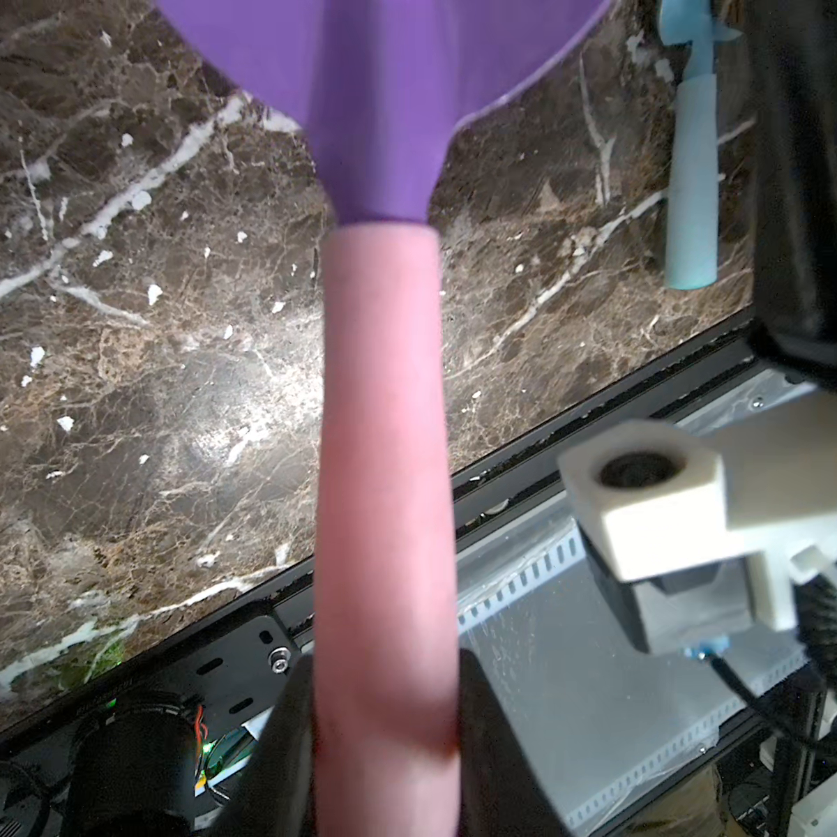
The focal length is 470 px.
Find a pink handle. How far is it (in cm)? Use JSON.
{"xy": [384, 672], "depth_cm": 6.9}
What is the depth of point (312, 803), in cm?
7.2
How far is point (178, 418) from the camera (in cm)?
23.1
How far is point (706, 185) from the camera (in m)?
0.257
